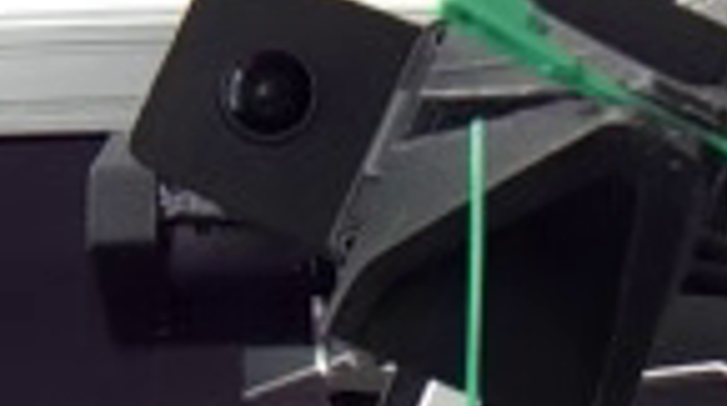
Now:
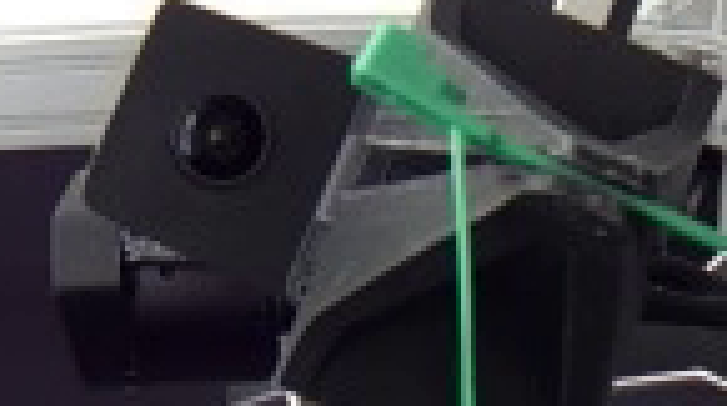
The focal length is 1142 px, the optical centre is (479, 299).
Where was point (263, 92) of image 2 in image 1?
[311, 49]
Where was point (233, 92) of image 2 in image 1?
[281, 48]
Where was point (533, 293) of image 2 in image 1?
[595, 239]
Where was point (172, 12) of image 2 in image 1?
out of view
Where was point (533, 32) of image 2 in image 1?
out of view
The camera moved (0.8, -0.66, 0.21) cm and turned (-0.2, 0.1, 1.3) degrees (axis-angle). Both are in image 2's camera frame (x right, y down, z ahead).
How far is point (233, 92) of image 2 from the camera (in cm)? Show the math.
Same point in image 1: (281, 48)
Lens distortion: too large to triangulate
Depth ~ 20.3 cm
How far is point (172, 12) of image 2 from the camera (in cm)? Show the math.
Same point in image 1: out of view, so can't triangulate
Depth ~ 20.1 cm
